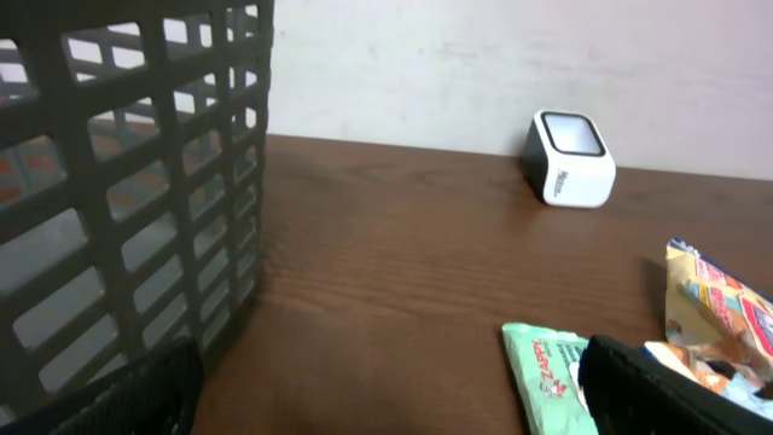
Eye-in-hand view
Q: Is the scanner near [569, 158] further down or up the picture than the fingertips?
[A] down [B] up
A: B
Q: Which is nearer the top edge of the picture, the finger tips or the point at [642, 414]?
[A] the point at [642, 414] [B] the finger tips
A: B
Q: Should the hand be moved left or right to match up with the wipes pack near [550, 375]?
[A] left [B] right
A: B
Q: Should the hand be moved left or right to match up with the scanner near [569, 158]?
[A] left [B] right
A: B
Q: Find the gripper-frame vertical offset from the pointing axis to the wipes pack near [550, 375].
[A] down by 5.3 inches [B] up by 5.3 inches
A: A
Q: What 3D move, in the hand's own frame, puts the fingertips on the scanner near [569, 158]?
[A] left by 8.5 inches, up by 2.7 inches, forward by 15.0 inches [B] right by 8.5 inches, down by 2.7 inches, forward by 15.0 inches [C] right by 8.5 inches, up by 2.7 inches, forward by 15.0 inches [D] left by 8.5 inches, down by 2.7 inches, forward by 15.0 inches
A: B
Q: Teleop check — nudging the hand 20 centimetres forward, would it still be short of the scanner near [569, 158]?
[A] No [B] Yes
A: B
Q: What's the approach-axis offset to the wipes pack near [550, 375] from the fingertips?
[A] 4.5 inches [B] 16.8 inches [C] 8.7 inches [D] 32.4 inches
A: A
